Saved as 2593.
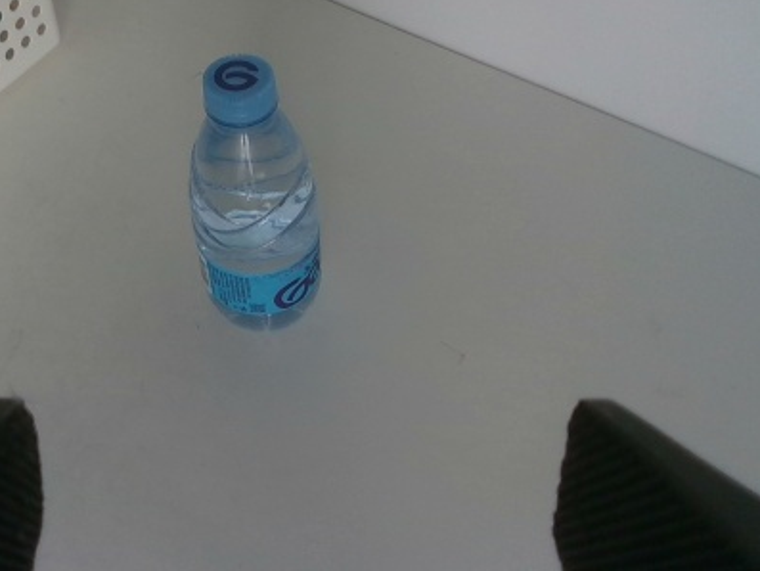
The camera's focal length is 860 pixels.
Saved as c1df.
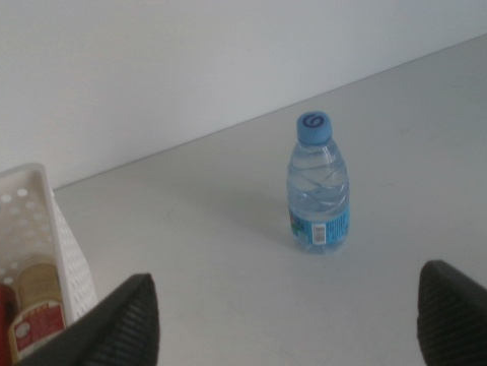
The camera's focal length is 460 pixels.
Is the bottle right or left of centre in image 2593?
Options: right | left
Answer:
left
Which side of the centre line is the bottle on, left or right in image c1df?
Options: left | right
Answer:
right
